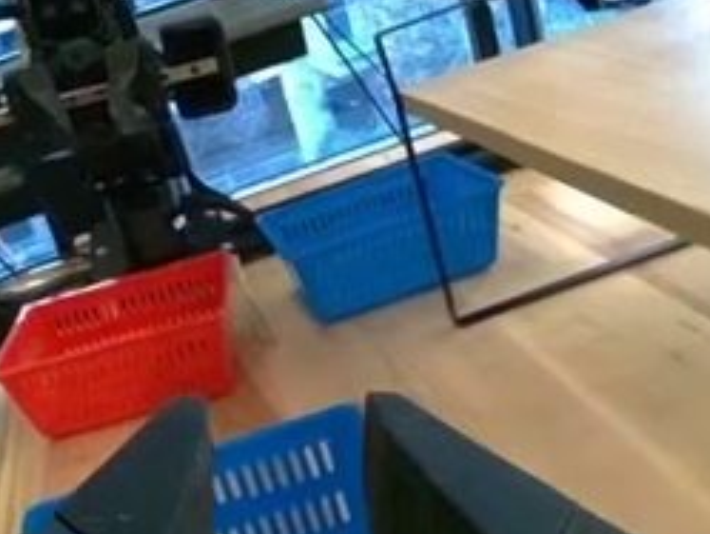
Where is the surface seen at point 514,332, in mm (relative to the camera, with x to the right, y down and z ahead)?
(90, 38, 555)

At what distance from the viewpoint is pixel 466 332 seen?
56.9cm

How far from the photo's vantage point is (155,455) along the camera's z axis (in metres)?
0.084

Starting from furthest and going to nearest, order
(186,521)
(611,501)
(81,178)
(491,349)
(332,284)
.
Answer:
1. (81,178)
2. (332,284)
3. (491,349)
4. (611,501)
5. (186,521)

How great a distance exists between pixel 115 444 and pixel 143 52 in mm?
243

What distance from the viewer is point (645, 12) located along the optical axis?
53.9 centimetres

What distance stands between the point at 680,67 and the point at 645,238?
0.714ft

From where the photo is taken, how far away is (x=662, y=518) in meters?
0.388

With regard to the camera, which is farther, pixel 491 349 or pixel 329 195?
pixel 329 195

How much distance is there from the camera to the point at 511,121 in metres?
0.414

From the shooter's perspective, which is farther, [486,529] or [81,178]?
[81,178]

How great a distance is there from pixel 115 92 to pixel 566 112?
0.298 meters

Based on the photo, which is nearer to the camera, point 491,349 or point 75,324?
point 491,349

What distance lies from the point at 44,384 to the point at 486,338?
0.873ft

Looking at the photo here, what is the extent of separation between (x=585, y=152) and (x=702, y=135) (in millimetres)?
38

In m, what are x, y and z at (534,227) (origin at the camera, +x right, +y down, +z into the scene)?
(0.126, -0.028, 0.693)

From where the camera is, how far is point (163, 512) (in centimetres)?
7.2

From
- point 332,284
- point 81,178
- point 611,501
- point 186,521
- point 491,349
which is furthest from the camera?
point 81,178

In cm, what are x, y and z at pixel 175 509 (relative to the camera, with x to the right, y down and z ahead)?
(-1.4, 2.0, 7.3)

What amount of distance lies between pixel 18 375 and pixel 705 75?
1.304 ft

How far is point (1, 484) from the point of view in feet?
1.722

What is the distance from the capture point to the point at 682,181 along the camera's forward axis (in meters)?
0.305

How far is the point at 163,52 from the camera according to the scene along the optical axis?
59.6 cm
